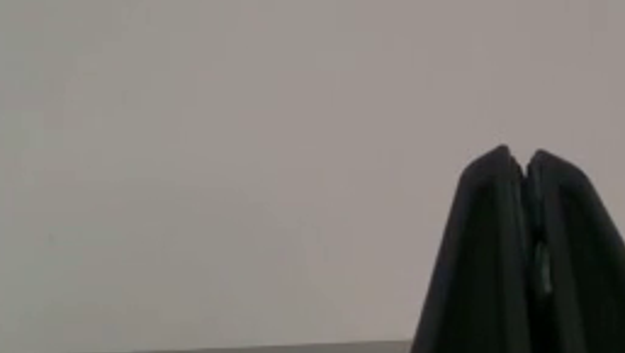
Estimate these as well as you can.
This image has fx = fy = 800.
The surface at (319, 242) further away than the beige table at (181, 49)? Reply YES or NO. NO.
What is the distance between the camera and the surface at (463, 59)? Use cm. 43.9
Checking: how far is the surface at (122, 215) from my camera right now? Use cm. 39.7
